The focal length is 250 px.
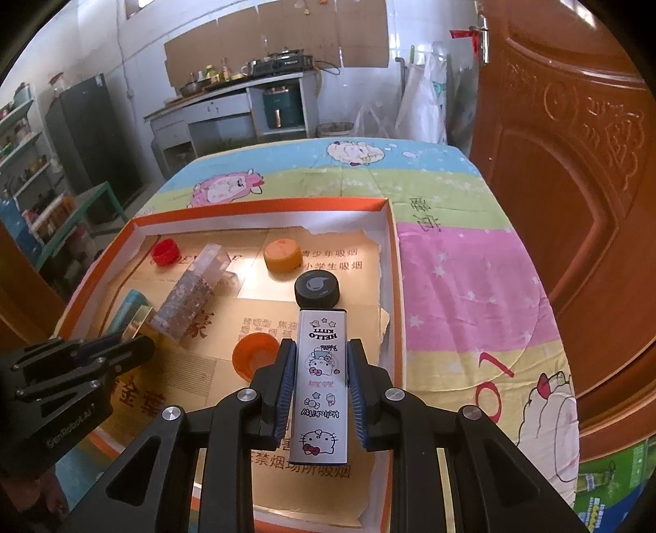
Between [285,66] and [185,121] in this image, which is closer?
[285,66]

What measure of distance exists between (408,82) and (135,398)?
5.197ft

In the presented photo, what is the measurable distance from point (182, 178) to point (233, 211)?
268 millimetres

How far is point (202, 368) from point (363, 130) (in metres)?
1.135

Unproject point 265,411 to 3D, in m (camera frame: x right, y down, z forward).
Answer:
(-0.019, 0.043, 0.073)

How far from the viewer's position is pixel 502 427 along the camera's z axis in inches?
4.08

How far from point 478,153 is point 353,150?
60.8 cm

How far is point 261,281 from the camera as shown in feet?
0.619

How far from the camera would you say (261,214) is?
8.79 inches

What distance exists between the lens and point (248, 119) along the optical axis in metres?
1.492

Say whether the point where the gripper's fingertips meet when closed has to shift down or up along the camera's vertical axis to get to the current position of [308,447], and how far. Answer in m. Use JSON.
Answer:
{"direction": "down", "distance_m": 0.033}

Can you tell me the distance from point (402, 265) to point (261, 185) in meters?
0.213

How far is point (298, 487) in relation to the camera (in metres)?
0.099

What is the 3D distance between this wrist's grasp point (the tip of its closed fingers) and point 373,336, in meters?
0.037

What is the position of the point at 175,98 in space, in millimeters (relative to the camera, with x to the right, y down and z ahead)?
(-1082, -1331, 1249)

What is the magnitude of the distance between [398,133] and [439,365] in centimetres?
135.9

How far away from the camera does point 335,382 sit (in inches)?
4.20

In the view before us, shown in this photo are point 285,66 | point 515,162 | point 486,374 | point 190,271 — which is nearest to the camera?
point 486,374

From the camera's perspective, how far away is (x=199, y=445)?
6.3 centimetres

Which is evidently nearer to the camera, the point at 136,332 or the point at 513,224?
the point at 136,332

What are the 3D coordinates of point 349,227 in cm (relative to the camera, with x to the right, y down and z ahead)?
(2.3, -4.6, 21.4)

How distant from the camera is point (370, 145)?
0.369 metres

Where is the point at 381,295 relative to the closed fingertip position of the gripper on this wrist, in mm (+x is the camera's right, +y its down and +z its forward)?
(38, -26, 38)

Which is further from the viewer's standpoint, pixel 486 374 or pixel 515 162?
pixel 515 162

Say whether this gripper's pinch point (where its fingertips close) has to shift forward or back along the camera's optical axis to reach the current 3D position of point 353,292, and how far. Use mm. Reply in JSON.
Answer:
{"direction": "forward", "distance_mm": 43}

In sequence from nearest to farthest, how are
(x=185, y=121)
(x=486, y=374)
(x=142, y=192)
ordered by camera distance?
(x=486, y=374) → (x=185, y=121) → (x=142, y=192)

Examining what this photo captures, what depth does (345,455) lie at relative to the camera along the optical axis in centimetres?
8.6
